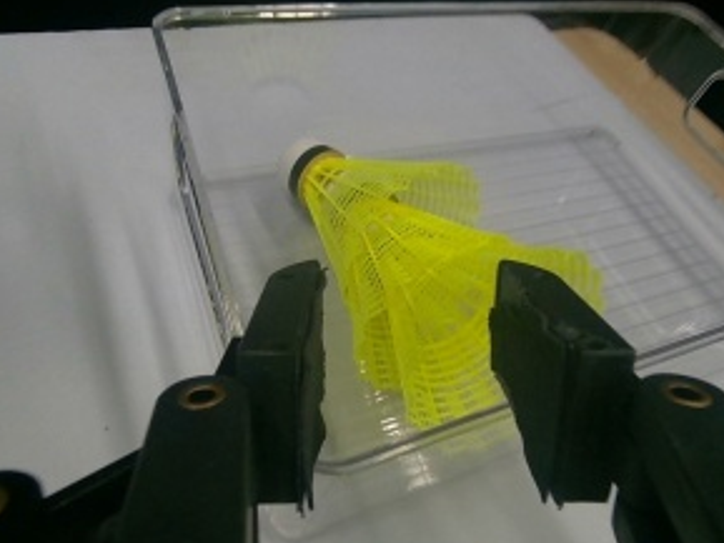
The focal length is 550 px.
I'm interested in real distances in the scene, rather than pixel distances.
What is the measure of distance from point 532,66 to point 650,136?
0.286 ft

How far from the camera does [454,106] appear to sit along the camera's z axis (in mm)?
313

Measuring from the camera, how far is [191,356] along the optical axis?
0.628 ft

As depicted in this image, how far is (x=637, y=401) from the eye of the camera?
6.9cm

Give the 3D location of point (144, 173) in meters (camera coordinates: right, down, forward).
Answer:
(-0.094, -0.042, 0.235)

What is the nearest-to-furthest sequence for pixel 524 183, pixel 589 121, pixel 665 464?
pixel 665 464
pixel 524 183
pixel 589 121

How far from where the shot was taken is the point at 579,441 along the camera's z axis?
0.074 meters

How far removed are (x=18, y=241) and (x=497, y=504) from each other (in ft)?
0.645

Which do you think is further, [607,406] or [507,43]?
[507,43]

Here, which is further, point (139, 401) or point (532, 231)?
point (532, 231)

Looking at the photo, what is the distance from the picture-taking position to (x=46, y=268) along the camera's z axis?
19.9 centimetres

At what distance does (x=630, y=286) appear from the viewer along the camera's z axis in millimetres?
252

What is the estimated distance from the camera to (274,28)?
320 millimetres

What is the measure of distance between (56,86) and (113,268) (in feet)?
0.365

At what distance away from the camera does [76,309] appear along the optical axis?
0.632 ft

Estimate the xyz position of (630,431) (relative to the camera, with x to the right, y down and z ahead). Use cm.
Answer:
(3.5, 2.1, 7.1)

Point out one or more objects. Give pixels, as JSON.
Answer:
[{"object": "yellow mesh shuttlecock", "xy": [397, 256]}]

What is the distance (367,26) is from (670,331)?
0.816 ft
